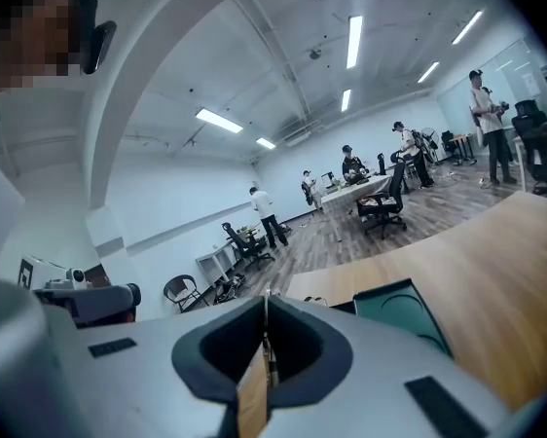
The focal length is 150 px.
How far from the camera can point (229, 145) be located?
405.3 cm

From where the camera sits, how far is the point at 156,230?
2.057m

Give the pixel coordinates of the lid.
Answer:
(398, 310)

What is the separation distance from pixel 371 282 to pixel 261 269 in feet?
8.414

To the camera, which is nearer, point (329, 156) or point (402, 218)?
point (402, 218)

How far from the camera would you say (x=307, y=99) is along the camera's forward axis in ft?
11.822

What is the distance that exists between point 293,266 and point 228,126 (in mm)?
2779

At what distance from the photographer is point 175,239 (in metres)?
2.364

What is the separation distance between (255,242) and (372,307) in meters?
2.826

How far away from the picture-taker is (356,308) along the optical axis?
26.2 centimetres

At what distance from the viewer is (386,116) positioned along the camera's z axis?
12.036 feet

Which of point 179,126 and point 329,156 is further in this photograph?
point 329,156

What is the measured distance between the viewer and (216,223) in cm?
338.2

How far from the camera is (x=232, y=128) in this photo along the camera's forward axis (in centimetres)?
255.1

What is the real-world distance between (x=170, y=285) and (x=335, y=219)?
12.398 ft

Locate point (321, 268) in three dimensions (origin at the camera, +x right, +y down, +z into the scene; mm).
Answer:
(661, 666, 1887)

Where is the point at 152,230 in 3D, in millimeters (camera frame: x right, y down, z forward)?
(-2015, 174, 1994)

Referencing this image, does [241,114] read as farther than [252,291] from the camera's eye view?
Yes
